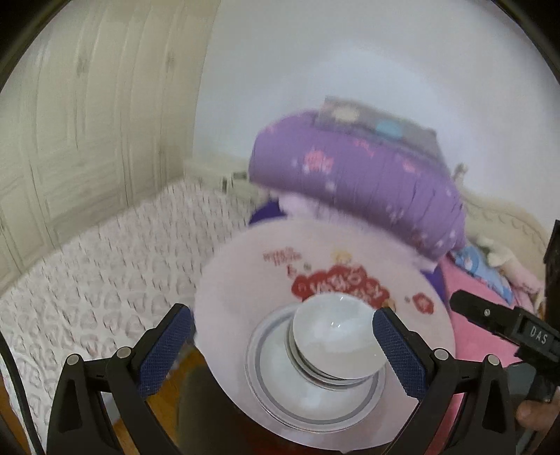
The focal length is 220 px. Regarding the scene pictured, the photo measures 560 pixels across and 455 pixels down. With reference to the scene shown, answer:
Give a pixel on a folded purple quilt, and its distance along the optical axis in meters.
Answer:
(350, 182), 0.759 meters

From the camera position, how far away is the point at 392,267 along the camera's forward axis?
600mm

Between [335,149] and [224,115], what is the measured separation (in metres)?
1.297

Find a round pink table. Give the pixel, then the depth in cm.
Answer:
[245,280], 44.8 cm

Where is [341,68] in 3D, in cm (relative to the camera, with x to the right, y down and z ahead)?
(39.5, -116.1, 104.7)

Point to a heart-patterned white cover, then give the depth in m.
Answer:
[105,273], 0.808 m

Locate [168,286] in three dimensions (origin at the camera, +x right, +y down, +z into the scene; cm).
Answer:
(-50.9, 18.6, 87.5)

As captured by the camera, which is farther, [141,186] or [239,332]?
[141,186]

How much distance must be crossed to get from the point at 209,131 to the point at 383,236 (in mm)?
1765

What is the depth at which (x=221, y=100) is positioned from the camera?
5.082 ft

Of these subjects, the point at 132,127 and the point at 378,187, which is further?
the point at 132,127

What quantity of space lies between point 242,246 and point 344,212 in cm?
45.6

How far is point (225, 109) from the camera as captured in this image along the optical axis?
1572mm

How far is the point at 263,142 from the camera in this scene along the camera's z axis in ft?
2.892

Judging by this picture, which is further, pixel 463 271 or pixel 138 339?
pixel 463 271

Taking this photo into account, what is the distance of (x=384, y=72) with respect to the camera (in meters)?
0.935

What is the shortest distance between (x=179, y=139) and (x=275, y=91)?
0.974 m

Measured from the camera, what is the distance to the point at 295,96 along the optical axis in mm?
1286

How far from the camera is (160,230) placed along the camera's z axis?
1.158 metres

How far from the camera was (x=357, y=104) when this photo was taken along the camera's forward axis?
44.68 inches
